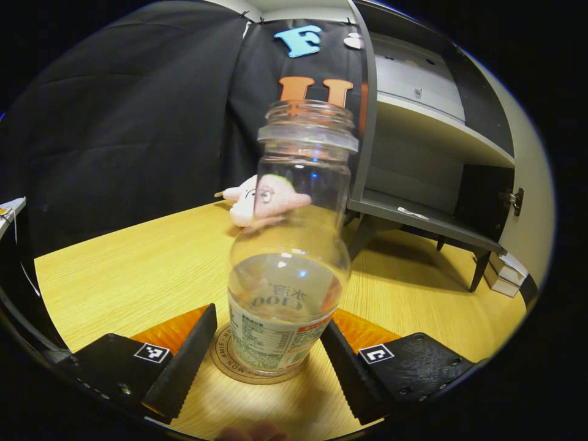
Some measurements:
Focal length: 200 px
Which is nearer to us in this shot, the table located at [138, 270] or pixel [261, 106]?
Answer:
The table located at [138, 270]
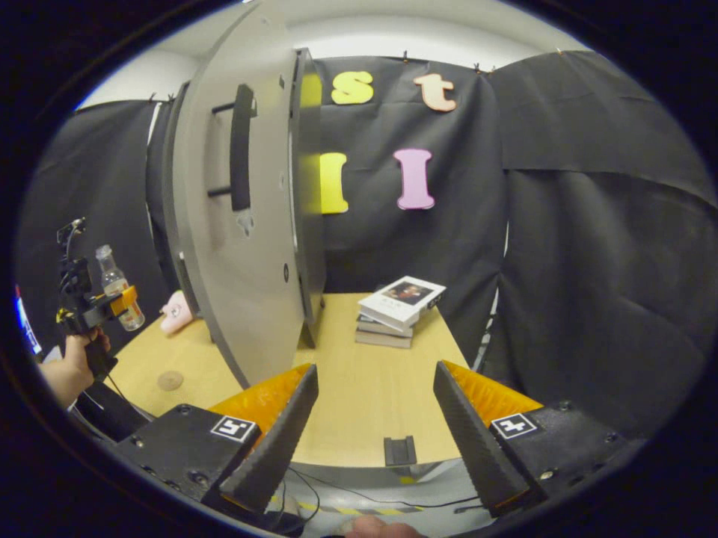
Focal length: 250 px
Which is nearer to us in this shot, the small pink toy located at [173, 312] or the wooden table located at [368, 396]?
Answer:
The wooden table
